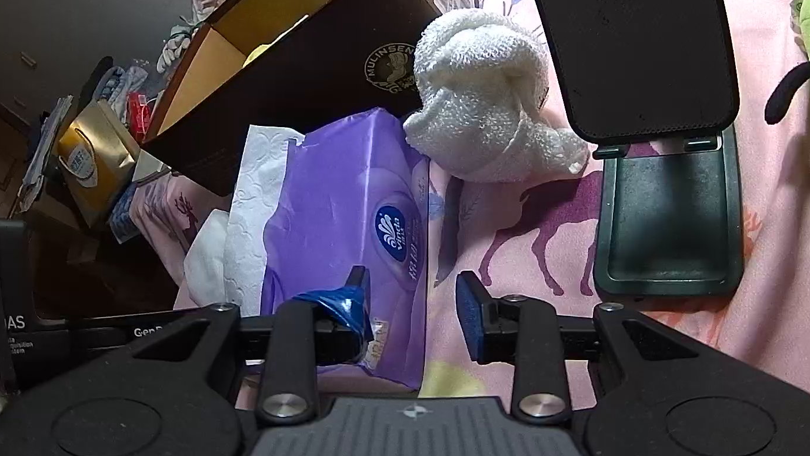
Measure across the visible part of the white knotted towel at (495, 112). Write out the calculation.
Physical span ≈ 8.7 cm
Edge pixels: (493, 13), (497, 182)
Span in pixels = sqrt((497 - 493)^2 + (182 - 13)^2) = 169 px
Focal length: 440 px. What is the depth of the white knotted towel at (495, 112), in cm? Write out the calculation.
Depth = focal length * physical span / span in pixels = 440 * 8.7 / 169 = 22.7 cm
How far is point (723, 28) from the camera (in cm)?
11.9
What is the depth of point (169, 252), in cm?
67.2
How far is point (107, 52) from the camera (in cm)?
111.8
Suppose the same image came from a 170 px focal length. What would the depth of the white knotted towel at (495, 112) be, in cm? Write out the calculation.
Depth = focal length * physical span / span in pixels = 170 * 8.7 / 169 = 8.8 cm
